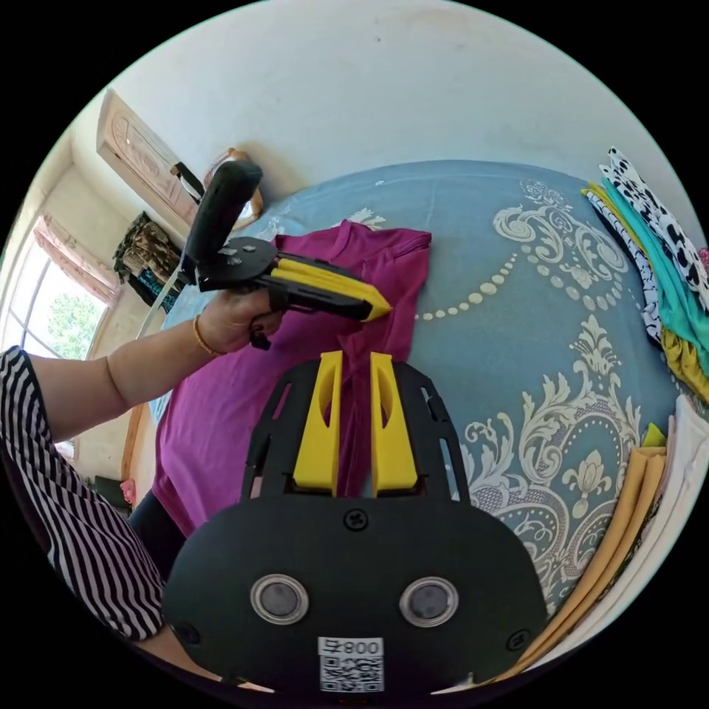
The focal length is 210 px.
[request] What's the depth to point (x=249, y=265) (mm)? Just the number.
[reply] 162
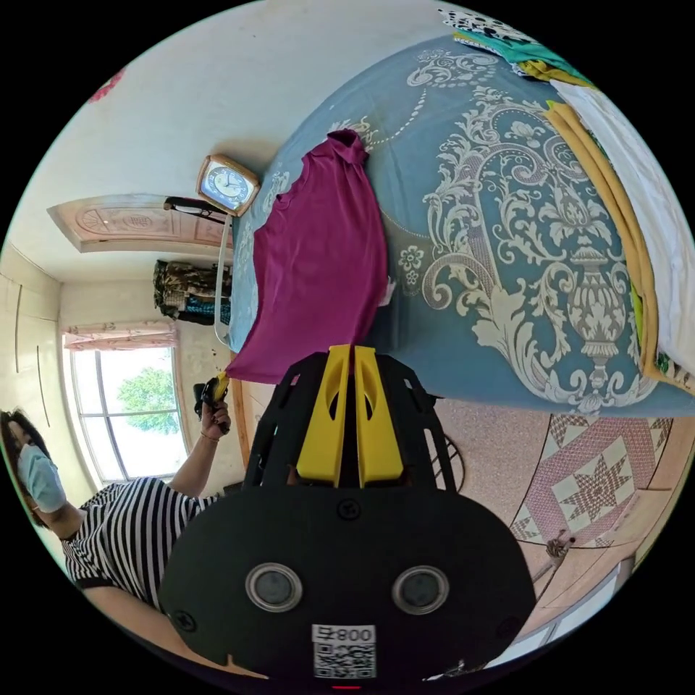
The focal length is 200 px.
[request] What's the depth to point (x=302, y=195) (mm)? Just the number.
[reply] 468
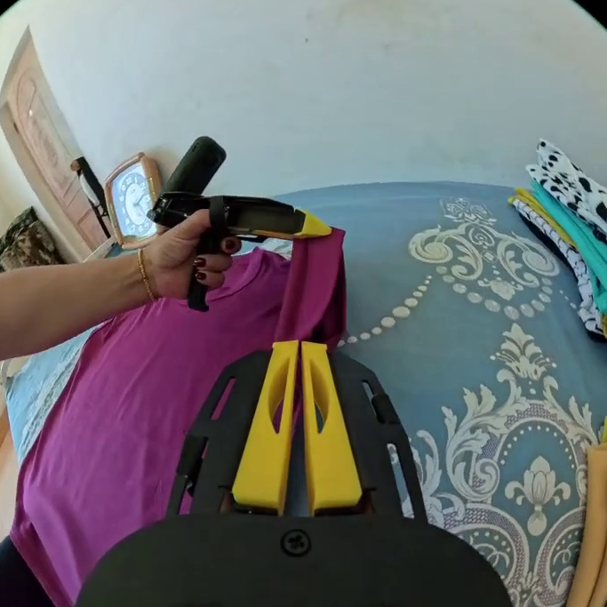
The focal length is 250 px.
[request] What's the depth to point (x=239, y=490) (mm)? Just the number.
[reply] 52
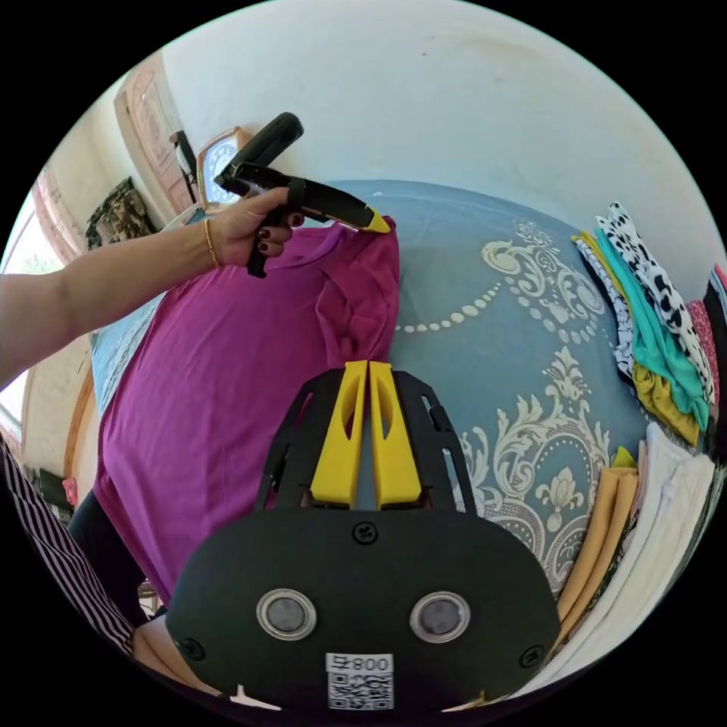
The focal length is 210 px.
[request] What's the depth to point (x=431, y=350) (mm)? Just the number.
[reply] 218
